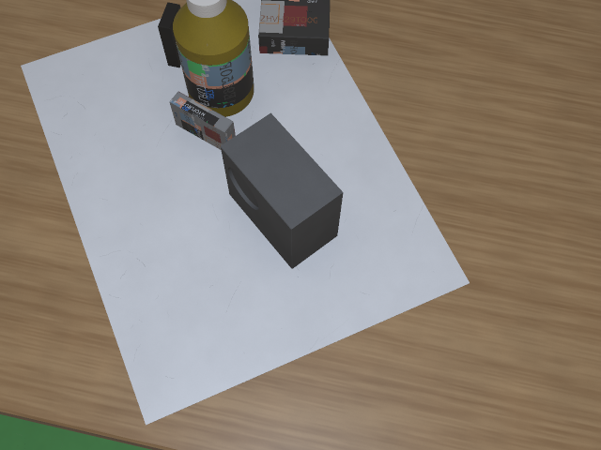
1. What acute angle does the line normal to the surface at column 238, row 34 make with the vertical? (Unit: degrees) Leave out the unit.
57
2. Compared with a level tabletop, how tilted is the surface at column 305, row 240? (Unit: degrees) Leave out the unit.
90
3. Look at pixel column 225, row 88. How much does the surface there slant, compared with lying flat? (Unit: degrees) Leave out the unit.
90
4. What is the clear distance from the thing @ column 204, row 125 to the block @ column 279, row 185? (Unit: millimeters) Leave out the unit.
31
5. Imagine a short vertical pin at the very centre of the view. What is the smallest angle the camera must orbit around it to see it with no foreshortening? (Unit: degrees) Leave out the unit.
66
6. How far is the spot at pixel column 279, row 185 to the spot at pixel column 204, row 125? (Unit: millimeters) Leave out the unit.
116
